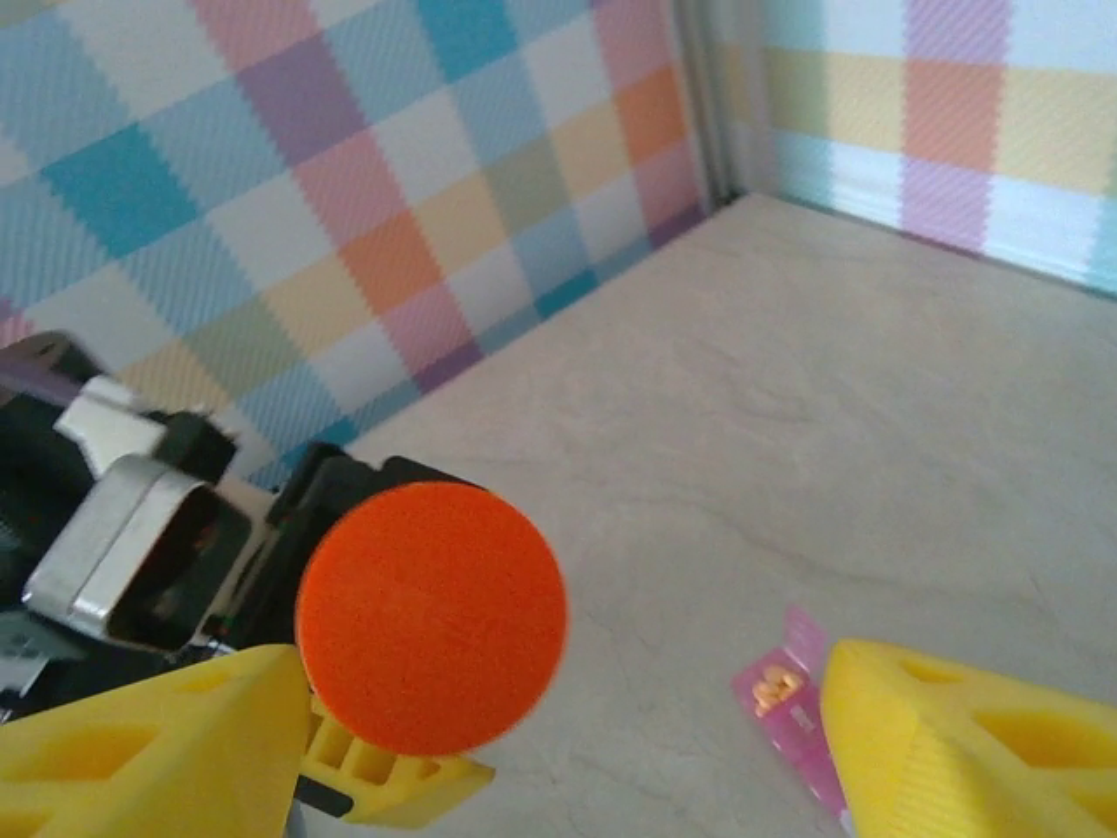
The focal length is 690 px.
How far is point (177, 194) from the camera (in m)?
0.606
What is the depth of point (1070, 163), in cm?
51.5
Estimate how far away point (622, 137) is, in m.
0.795
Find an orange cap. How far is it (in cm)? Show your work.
Pixel: (431, 597)
Opposite edges: (335, 715), (527, 523)
Size in pixels = √((527 − 335)² + (715 − 523)²) = 272 px
Physical size ≈ 4.7 cm
Distance from the camera = focal length × physical size / size in pixels = 690 × 4.7 / 272 = 11.9 cm
